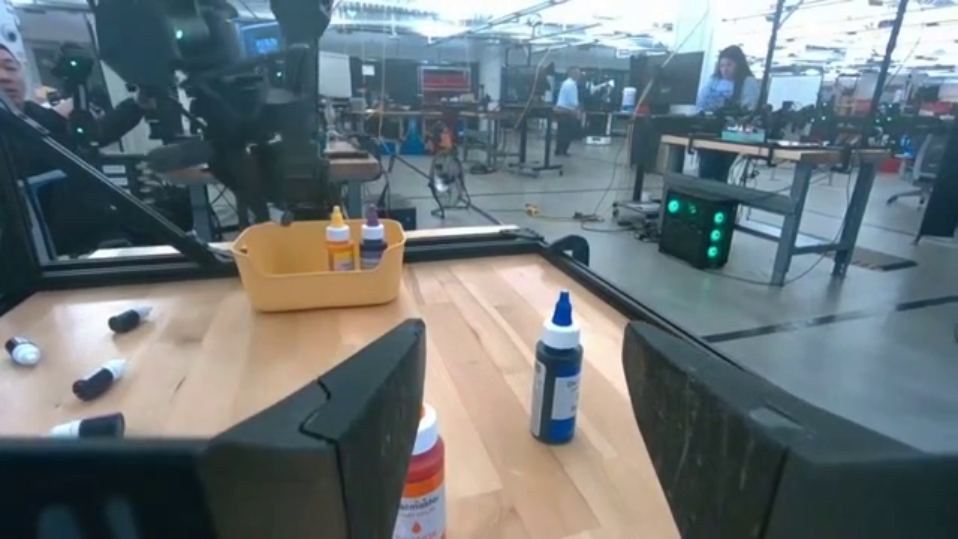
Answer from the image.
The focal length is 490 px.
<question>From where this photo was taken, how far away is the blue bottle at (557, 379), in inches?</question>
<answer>Estimated at 14.0 in.</answer>
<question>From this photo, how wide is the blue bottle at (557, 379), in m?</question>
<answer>Somewhere near 0.034 m.</answer>
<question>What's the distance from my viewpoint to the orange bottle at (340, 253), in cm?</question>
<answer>It's 62.3 cm away.</answer>
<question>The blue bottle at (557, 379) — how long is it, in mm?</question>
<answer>118 mm.</answer>
